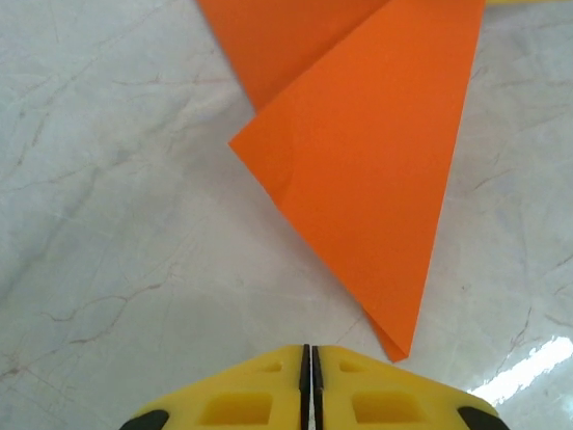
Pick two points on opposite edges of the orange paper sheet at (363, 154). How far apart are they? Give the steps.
Actual size ≈ 12.6 cm
Edges: (348, 18), (386, 351)
Apparent size = √((386 - 348)² + (351 - 18)²) = 335 px
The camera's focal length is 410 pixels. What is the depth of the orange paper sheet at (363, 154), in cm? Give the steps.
Depth = focal length × actual size / apparent size = 410 × 12.6 / 335 = 15.4 cm
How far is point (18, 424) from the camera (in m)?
0.126
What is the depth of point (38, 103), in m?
0.149
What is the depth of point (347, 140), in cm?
14.7
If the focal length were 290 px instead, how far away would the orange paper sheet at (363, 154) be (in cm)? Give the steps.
Depth = focal length × actual size / apparent size = 290 × 12.6 / 335 = 10.9 cm
